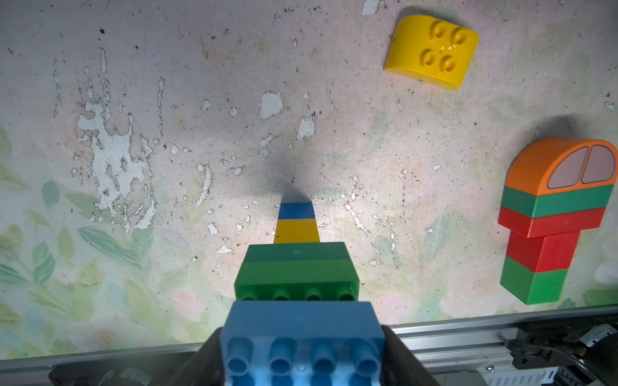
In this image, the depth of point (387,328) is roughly 8.9 centimeters.
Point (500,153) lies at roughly 20.1 centimeters from the camera.
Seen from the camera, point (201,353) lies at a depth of 7.7 centimeters.
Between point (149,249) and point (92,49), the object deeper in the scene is point (149,249).
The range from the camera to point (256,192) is 21.0 centimeters.
